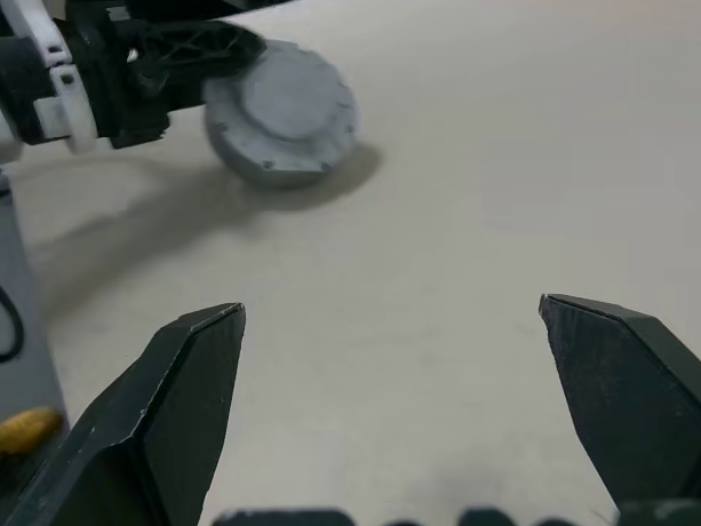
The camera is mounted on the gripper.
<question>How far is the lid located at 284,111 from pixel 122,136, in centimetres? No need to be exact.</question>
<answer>approx 8 cm</answer>
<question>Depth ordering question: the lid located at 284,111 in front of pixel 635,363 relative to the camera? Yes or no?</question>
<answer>No</answer>
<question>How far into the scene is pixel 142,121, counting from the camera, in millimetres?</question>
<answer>Estimated at 222 mm.</answer>
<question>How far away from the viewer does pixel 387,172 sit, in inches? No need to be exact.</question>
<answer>11 in, roughly.</answer>
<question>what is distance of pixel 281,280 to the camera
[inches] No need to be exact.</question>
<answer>About 9 in from the camera.</answer>
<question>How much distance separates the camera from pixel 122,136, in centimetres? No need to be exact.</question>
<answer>That's 22 cm.</answer>
